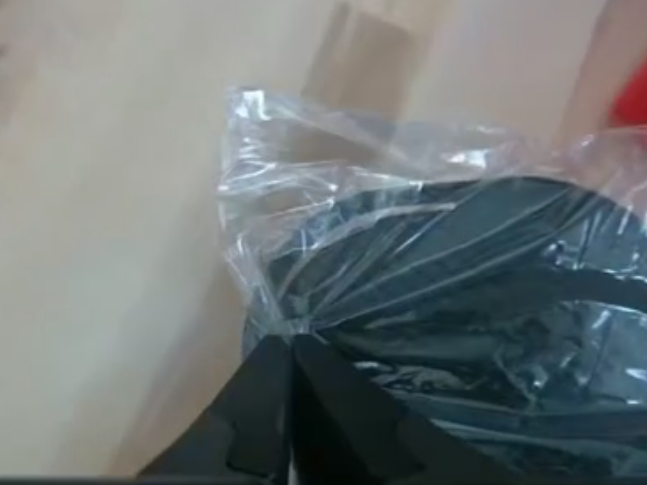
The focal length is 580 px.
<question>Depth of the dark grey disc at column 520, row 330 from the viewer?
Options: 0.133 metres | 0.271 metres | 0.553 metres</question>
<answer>0.133 metres</answer>
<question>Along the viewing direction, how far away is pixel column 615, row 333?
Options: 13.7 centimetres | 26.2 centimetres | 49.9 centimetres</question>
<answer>13.7 centimetres</answer>
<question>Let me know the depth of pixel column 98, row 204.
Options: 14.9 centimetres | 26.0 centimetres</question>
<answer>14.9 centimetres</answer>
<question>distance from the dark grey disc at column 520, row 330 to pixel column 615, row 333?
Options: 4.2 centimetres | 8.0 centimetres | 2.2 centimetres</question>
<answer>2.2 centimetres</answer>
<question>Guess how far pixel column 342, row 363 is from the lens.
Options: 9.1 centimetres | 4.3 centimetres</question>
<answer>9.1 centimetres</answer>
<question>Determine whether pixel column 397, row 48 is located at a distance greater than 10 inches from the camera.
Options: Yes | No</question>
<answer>No</answer>
